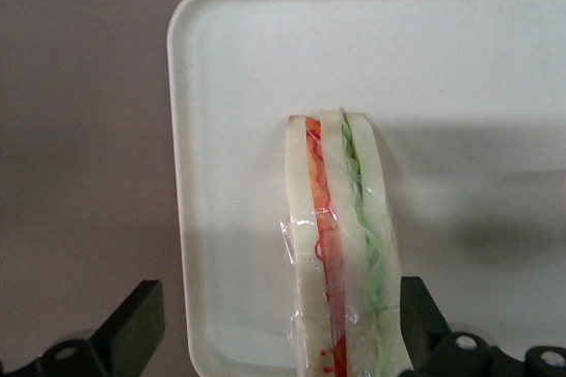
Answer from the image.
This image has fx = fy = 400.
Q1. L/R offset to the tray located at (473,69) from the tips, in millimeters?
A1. Right: 102 mm

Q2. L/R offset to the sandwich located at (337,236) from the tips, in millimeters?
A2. Right: 25 mm

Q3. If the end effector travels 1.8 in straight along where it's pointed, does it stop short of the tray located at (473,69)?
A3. Yes

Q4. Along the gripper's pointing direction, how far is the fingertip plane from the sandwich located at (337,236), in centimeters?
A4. 1.9 cm

